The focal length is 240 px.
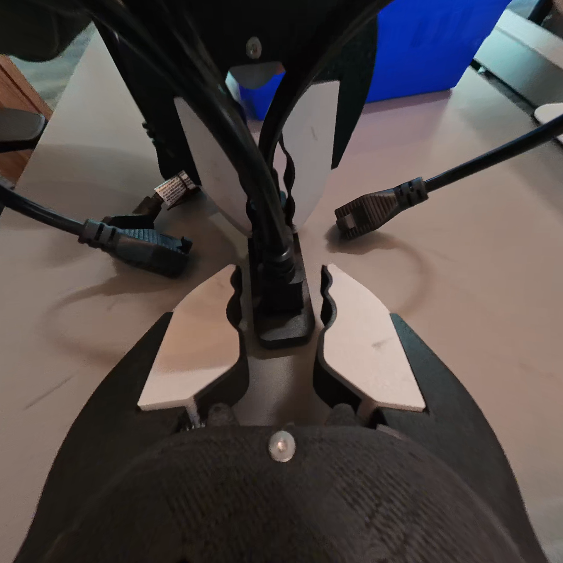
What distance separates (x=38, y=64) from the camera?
2074mm

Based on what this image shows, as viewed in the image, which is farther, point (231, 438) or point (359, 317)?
point (359, 317)

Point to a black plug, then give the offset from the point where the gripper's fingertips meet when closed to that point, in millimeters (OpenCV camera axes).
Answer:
(281, 283), offset (0, 9, -23)

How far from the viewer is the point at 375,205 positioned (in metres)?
0.172

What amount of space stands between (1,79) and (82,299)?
84.2 cm

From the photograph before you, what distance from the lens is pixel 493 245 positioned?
19.6 centimetres

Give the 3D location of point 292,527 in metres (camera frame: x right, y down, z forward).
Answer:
(0.002, 0.041, 0.040)

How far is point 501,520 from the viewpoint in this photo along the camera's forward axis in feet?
0.142

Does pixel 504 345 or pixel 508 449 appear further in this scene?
pixel 504 345

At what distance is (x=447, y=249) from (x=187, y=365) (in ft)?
0.699

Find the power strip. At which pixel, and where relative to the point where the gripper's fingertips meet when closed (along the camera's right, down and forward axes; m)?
[281,320], offset (0.000, 0.032, 0.000)

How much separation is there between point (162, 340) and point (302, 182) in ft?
0.352

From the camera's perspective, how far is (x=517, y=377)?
149 mm

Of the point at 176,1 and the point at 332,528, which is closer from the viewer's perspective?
the point at 332,528

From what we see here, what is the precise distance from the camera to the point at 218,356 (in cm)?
7.4

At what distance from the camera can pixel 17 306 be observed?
183 millimetres

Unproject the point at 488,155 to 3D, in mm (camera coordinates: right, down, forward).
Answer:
(114, -70, 130)

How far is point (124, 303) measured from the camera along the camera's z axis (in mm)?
181

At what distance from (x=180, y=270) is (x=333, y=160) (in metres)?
0.131
